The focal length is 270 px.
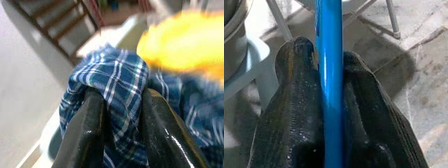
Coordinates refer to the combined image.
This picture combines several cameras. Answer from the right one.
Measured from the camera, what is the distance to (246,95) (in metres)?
0.85

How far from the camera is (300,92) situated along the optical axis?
0.07m

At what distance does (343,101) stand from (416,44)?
995 mm

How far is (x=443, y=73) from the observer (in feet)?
3.16

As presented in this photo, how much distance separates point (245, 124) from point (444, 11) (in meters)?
0.85

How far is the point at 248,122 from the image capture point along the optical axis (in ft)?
2.66

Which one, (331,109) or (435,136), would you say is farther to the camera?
(435,136)

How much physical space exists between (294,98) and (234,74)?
543mm

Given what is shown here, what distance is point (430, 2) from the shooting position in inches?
44.32

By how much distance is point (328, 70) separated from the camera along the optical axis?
70 mm

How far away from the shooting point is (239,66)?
22.35 inches

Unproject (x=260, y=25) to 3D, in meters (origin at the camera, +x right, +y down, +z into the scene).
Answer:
(-0.284, -0.220, 0.989)

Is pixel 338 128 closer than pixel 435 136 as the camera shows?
Yes

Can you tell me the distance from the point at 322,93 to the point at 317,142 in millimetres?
15

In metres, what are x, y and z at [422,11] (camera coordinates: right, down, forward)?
(0.335, -0.284, 1.096)

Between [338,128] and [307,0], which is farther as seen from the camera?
[307,0]

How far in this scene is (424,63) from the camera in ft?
3.20
